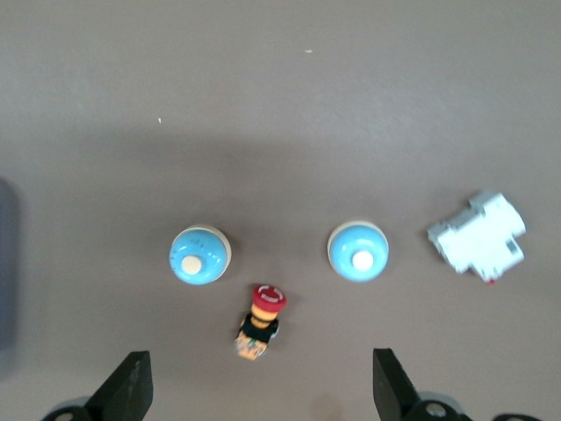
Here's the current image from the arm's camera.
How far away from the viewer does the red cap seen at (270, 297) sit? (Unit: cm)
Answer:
approx. 39.7 cm
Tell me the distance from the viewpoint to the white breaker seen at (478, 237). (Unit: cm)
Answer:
approx. 35.9 cm
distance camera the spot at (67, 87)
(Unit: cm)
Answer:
approx. 39.7 cm
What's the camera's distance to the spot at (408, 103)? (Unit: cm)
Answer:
approx. 37.4 cm
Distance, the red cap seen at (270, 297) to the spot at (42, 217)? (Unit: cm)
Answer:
approx. 27.3 cm
